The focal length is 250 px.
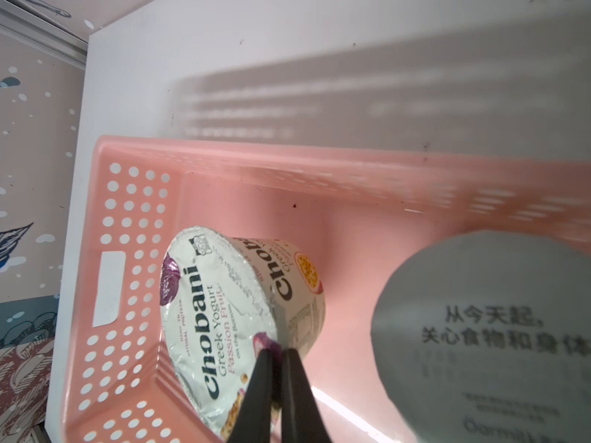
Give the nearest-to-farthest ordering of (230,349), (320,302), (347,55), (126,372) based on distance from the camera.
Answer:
(230,349) → (320,302) → (347,55) → (126,372)

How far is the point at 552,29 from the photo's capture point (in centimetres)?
12.9

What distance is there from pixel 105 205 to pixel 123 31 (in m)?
0.313

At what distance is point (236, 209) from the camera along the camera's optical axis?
0.217 meters

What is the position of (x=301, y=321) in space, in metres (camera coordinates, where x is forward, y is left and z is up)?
(0.107, -0.002, -0.040)

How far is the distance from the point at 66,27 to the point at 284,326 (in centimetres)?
62.3

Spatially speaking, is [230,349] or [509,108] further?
[509,108]

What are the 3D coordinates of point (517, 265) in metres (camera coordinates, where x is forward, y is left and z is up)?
(0.077, -0.063, -0.012)

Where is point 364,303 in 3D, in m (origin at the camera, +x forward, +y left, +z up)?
(0.161, -0.043, -0.048)

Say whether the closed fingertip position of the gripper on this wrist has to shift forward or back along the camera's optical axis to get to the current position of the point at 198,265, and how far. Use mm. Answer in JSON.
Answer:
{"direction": "forward", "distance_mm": 22}

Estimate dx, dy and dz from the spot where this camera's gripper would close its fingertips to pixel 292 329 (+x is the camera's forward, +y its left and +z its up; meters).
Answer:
(0.003, -0.006, 0.010)

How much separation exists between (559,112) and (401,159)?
0.100 meters

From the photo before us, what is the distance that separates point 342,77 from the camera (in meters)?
0.178

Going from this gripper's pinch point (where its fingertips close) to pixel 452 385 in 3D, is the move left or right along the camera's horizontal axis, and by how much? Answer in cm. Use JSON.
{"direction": "right", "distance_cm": 5.5}

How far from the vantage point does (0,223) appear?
0.396m

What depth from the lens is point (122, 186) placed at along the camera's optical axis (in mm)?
202

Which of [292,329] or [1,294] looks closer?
[292,329]

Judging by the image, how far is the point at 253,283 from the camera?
96 mm

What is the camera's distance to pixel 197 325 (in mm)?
118

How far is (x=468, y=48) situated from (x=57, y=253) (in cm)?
68.5

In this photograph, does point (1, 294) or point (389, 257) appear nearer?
point (389, 257)

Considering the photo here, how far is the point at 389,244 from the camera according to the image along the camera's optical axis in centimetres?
15.5

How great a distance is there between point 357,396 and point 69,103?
0.645 metres

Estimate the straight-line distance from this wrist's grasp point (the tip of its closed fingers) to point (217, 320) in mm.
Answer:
33

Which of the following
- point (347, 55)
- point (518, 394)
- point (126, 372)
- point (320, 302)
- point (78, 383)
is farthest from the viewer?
point (126, 372)

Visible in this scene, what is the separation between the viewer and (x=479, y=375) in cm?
7.9

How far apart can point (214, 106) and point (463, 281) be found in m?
0.243
